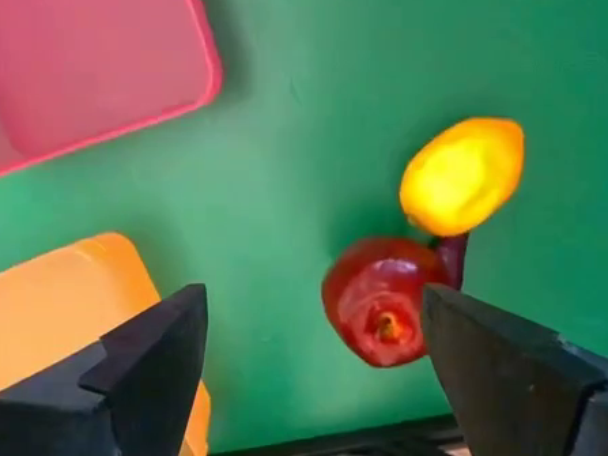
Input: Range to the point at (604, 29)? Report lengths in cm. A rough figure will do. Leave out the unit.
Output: 28
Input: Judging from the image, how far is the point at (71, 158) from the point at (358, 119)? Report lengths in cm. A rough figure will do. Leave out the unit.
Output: 20
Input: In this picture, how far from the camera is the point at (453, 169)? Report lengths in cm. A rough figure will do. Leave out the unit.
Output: 25
